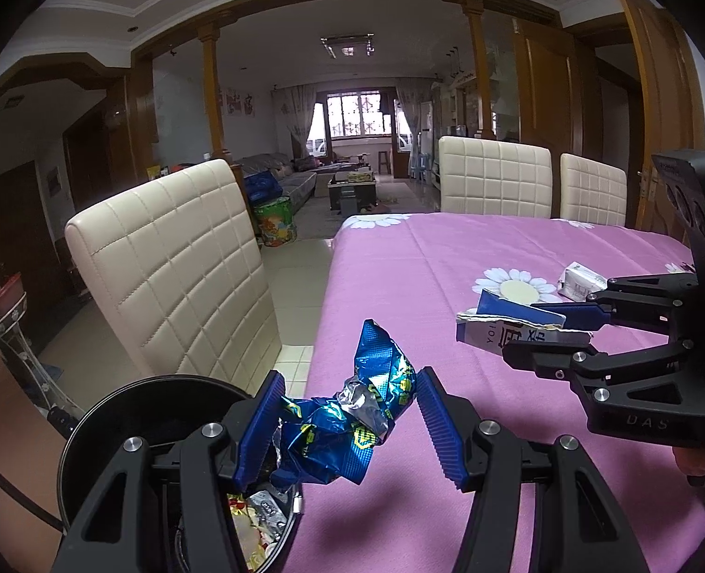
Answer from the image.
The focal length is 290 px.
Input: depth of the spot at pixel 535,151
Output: 71 cm
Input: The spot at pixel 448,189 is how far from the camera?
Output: 79 cm
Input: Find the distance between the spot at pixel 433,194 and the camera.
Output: 412 cm
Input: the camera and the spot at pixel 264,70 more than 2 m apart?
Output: Yes
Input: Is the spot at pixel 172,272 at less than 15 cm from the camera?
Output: No
